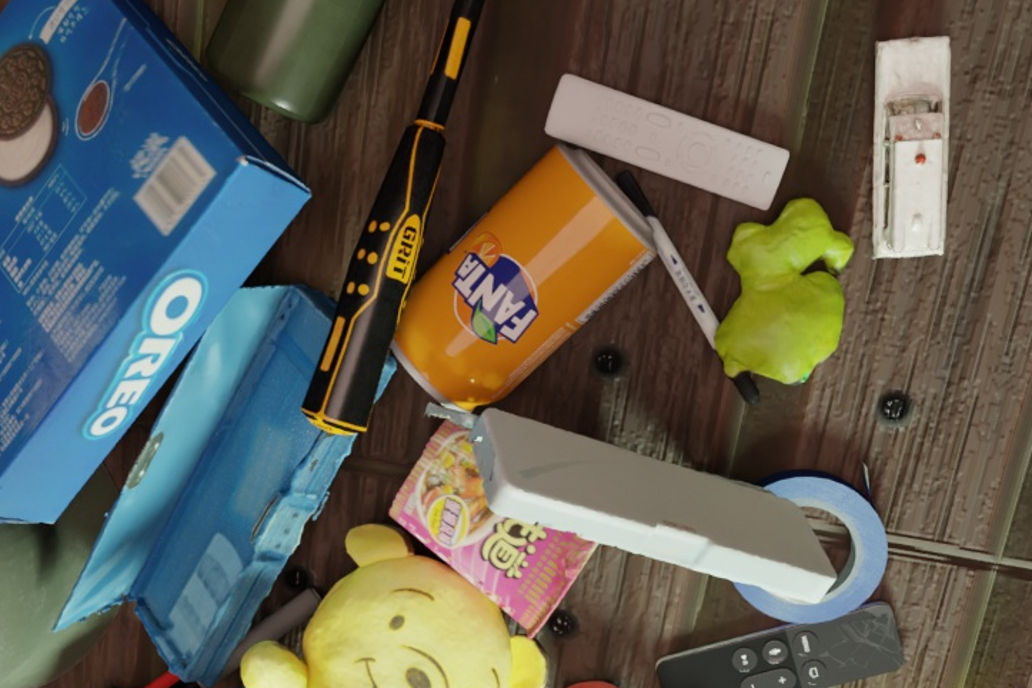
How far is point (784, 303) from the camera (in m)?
0.70
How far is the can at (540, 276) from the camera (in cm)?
70.8
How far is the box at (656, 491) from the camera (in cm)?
67.6
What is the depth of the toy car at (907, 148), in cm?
68.9
